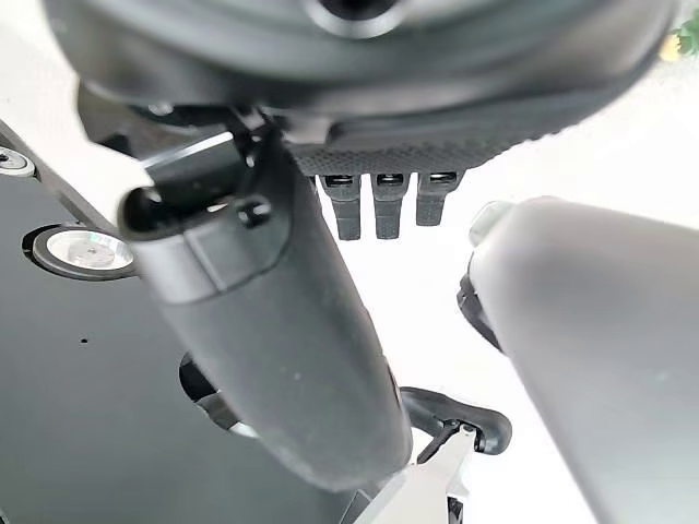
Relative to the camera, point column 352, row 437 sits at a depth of 66 mm.
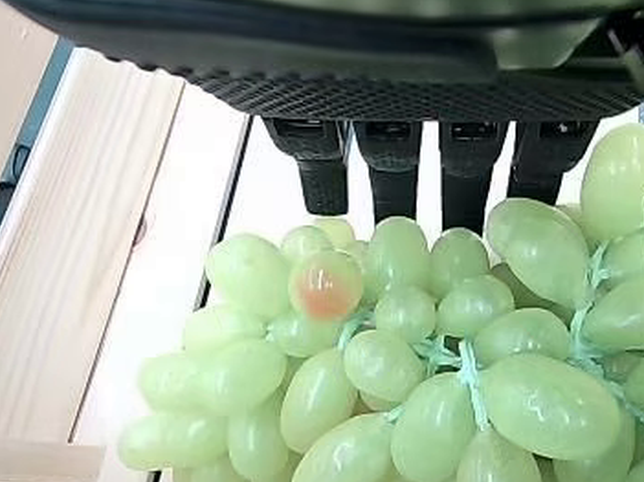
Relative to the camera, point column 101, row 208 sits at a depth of 287 mm.
